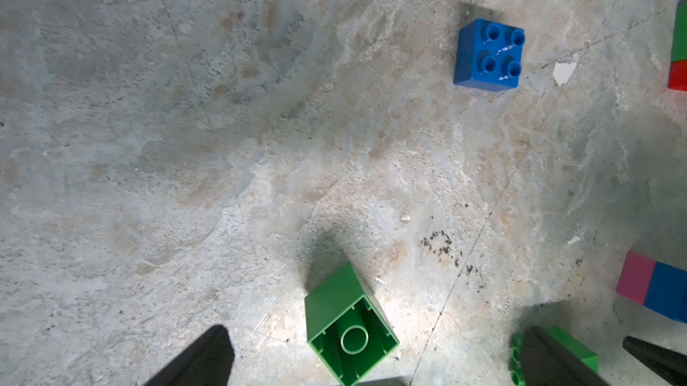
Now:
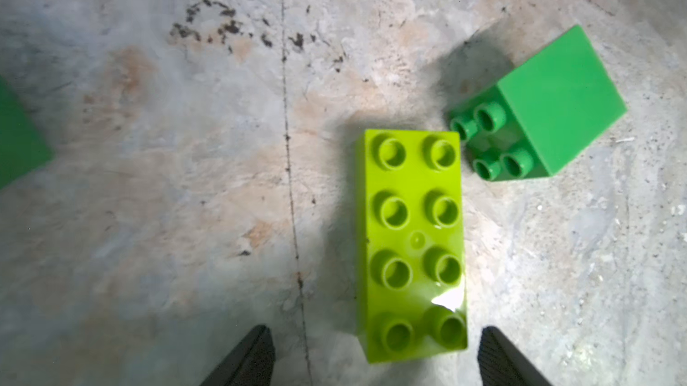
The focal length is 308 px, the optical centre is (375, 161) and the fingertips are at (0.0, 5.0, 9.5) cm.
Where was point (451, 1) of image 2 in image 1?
[546, 280]
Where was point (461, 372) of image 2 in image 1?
out of view
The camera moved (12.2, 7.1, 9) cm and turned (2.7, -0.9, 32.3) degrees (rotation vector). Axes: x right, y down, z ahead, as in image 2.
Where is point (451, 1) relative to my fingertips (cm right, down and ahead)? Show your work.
Match in image 1: (546, 280)
Lens distortion: small, but non-square pixels can throw off triangulation
Depth ≈ 12.5 cm
Right of the camera ≈ 3.1 cm
Down from the camera ≈ -6.1 cm
Offset = (right, down, depth) − fingertips = (3.1, -6.1, 12.5) − (0.0, 5.0, 9.5) = (3.1, -11.1, 3.0) cm
Between the fingers? no
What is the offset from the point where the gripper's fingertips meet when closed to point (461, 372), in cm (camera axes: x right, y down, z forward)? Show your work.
Match in image 1: out of view, so can't triangulate
Depth ≈ 11.2 cm
Right of the camera ≈ 3.1 cm
Down from the camera ≈ 7.2 cm
Offset = (right, down, depth) − fingertips = (3.1, 7.2, 11.2) − (0.0, 5.0, 9.5) = (3.1, 2.2, 1.7) cm
Between the fingers? no
